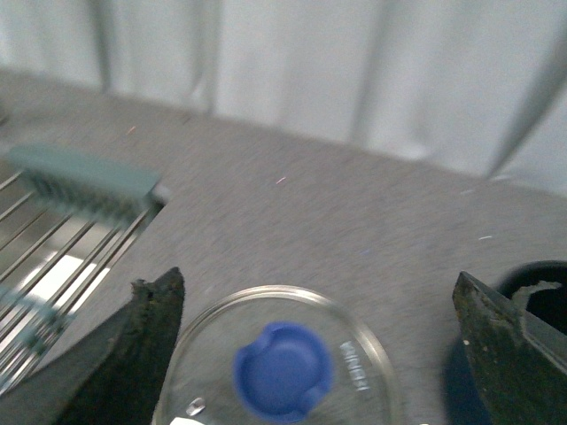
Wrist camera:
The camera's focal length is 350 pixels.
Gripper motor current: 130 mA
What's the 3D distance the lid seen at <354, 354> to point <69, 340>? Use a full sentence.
The lid seen at <354, 354> and point <69, 340> are 22.4 centimeters apart.
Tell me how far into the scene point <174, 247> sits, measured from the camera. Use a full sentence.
From the viewpoint of this photo, point <174, 247> is 34.7 centimeters away.
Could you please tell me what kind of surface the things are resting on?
A plain grey surface
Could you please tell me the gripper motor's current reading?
The gripper motor current is 130 mA.
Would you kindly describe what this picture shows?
A round, clear lid-like object with a blue knob sits between two dark gripper fingers on a grey surface, with a rack of metal bars and green ends on the left, a dark round container on the right and a pale curtain-like backdrop behind.
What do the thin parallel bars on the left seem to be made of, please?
They seem to be made of metal.
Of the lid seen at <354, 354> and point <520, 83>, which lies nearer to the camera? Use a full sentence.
Of the lid seen at <354, 354> and point <520, 83>, the one in front from the camera's view is the lid seen at <354, 354>.
